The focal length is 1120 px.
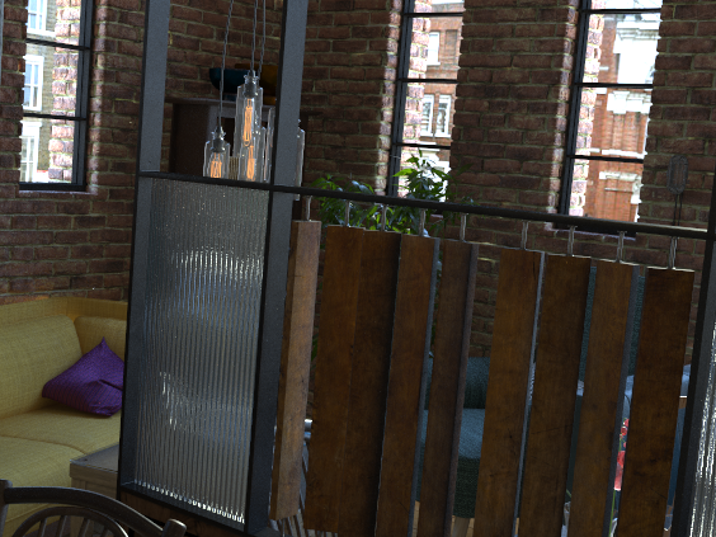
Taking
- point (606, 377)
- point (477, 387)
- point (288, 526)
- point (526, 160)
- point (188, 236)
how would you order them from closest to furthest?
point (606, 377) < point (188, 236) < point (288, 526) < point (477, 387) < point (526, 160)

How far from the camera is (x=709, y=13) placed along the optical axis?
444 centimetres

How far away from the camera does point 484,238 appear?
5076mm

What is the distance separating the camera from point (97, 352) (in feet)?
15.0

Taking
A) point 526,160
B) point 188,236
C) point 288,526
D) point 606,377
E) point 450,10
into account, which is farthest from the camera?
point 450,10

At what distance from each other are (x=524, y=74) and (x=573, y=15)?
31cm

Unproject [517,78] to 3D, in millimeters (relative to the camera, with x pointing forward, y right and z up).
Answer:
(4949, 691, 833)

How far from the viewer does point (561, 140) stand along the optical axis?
16.2 feet

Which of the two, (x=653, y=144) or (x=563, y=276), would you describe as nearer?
(x=563, y=276)

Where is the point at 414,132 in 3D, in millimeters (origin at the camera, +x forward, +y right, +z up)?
(5450, 269, 658)

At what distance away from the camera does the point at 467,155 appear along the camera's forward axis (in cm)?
512

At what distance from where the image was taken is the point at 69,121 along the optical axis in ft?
16.1

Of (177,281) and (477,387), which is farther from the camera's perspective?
(477,387)

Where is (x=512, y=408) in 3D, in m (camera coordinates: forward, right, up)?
(1.60, 0.22, -0.20)

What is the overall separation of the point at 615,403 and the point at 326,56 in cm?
429

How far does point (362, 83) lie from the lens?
17.9ft

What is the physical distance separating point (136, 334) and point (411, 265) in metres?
0.64

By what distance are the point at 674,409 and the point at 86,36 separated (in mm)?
3985

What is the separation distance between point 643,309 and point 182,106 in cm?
389

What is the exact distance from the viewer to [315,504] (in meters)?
1.82

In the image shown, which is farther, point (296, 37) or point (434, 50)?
point (434, 50)

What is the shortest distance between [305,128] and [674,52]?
5.90ft

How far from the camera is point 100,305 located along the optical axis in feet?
15.9
